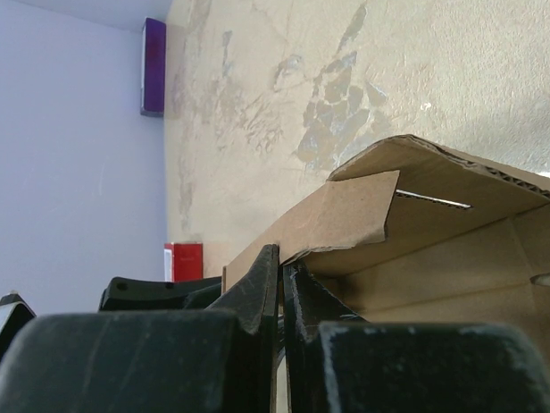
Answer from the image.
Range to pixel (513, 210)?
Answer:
Approx. 133 mm
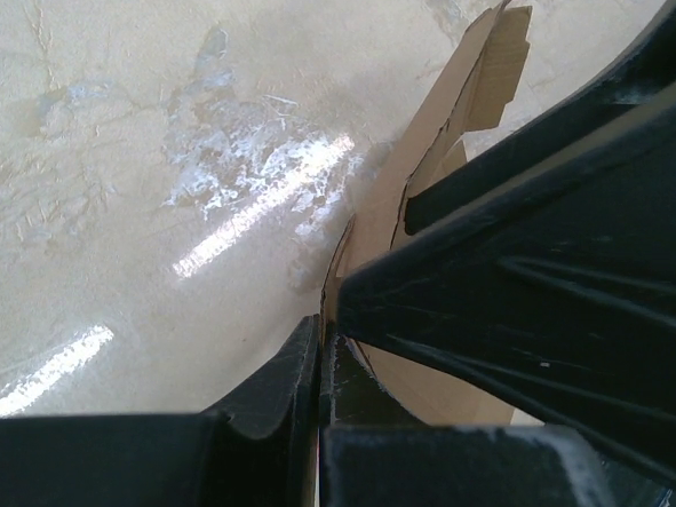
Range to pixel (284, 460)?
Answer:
Approx. 53 mm
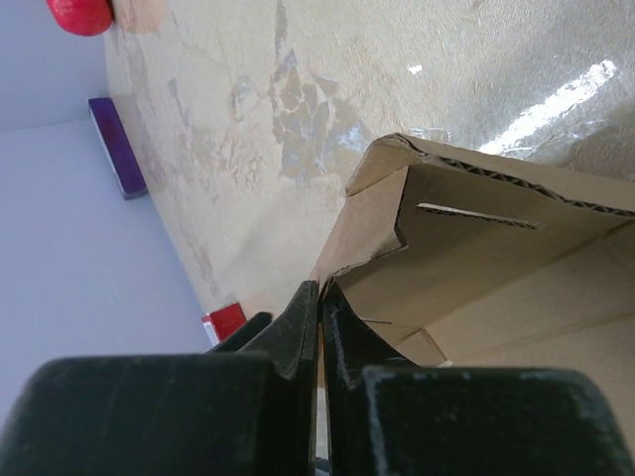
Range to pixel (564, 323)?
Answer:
Approx. 153 mm
